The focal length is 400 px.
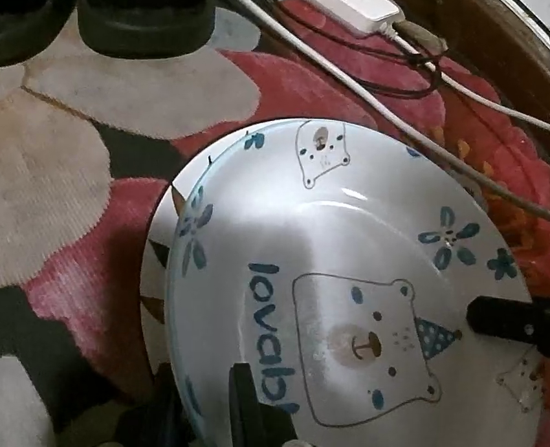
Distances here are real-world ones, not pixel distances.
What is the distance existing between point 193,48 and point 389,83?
0.562ft

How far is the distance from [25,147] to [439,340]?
231 millimetres

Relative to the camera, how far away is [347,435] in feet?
0.45

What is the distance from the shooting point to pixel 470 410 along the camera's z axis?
157 mm

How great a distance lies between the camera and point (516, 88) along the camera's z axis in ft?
1.40

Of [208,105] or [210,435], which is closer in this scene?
[210,435]

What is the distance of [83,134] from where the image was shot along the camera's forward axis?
0.19 metres

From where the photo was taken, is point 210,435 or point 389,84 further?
point 389,84

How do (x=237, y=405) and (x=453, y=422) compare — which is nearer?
(x=237, y=405)

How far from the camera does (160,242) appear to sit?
0.14 m

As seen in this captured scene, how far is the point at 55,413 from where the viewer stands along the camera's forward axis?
0.418 feet

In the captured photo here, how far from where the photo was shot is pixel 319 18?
1.130ft

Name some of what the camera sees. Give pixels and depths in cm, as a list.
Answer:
- flowered carpet (5, 167): 16.8 cm

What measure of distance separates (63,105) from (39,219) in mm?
76

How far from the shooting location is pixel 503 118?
0.41m

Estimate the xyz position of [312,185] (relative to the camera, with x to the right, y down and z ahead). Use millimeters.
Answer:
(17, -17, 181)

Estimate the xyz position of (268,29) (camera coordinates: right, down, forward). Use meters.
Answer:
(0.000, -0.160, 0.302)

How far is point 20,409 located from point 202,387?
3.26 inches
